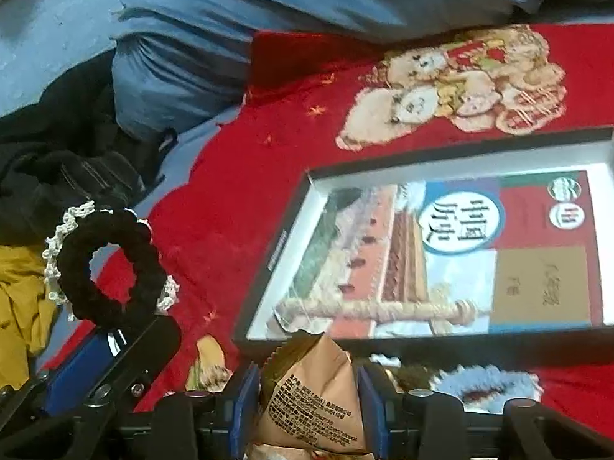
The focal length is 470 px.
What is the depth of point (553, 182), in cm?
37.3
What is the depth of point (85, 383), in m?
0.18
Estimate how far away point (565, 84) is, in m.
0.47
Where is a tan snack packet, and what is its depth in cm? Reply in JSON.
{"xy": [310, 400], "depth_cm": 12.5}
